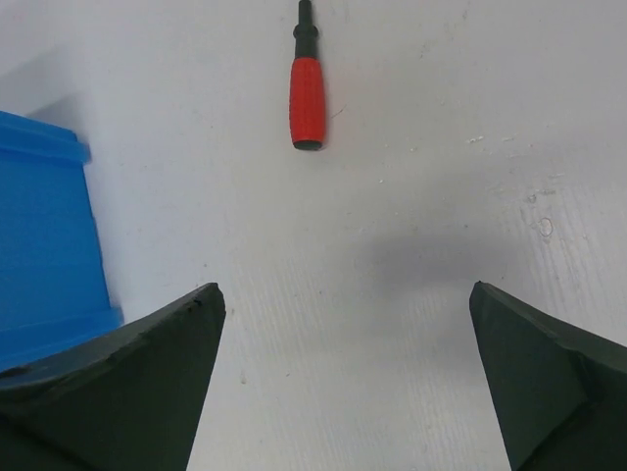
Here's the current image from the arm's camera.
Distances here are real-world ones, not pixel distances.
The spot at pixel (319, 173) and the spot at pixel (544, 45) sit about 15 cm from each other.
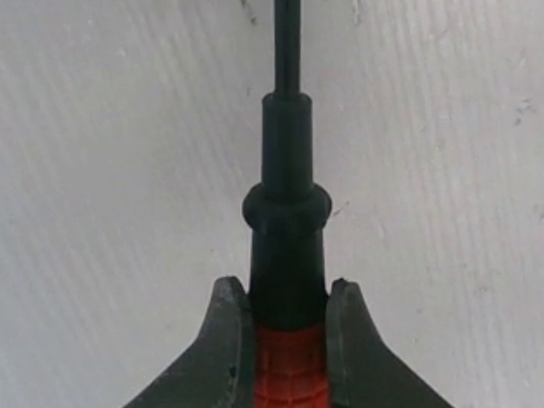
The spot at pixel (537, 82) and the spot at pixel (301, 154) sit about 10 cm from each other.
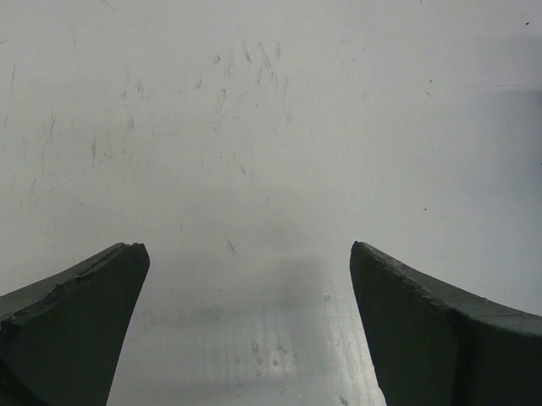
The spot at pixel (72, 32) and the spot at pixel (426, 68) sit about 25 cm from each other.
